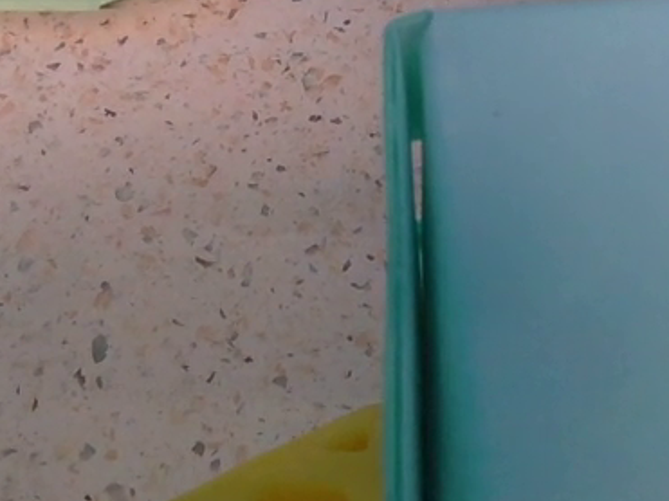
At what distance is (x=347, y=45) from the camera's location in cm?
16.4

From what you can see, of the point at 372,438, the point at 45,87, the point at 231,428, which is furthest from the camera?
the point at 45,87

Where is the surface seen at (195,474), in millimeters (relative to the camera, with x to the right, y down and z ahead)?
(-26, 43, 144)

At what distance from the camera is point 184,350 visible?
0.150 metres

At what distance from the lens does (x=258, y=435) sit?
0.144 m

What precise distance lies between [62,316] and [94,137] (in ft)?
0.133

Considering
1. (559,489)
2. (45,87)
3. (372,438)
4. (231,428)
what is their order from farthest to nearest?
1. (45,87)
2. (231,428)
3. (372,438)
4. (559,489)

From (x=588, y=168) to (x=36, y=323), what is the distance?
0.136m

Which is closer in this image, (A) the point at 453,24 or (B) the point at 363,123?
(A) the point at 453,24

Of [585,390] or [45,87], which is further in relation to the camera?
[45,87]

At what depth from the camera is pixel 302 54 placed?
165 mm

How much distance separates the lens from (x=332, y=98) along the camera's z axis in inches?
6.34

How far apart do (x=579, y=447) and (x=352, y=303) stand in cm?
10.6

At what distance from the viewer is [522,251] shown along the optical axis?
4.6 cm

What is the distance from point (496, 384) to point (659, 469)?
0.011 metres

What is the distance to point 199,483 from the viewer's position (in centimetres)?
14.3

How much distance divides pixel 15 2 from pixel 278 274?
91 mm

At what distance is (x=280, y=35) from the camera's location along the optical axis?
0.549ft

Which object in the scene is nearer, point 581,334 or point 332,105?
point 581,334

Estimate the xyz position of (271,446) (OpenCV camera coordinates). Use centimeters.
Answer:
(-1.2, 3.8, 14.3)

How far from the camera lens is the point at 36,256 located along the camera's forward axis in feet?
0.524

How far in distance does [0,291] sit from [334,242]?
7.1cm

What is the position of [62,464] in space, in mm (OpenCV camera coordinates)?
(-52, 41, 148)
